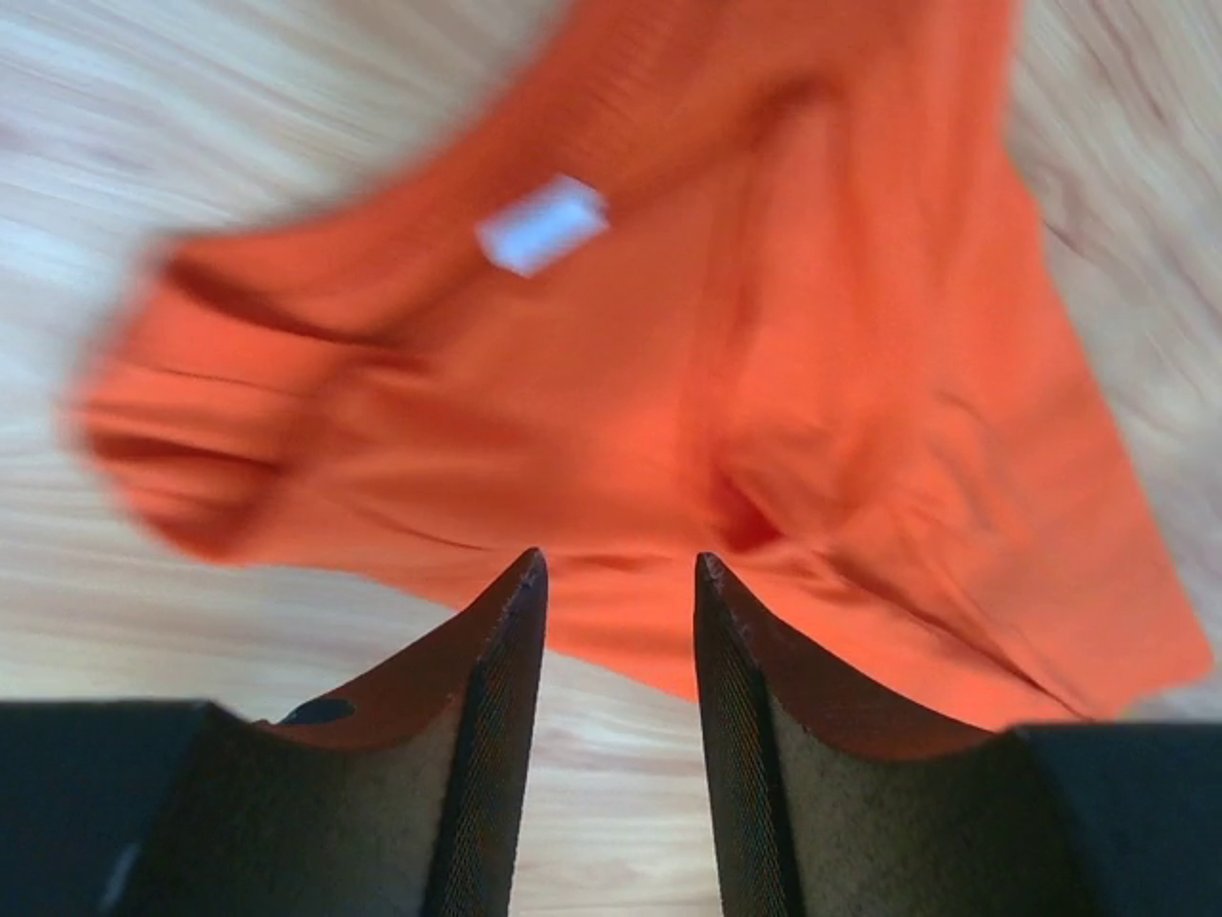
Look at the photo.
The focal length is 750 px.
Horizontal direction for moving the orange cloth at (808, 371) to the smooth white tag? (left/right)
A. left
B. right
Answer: A
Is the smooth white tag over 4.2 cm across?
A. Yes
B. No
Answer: B
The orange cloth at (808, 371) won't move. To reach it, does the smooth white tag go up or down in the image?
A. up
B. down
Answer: B
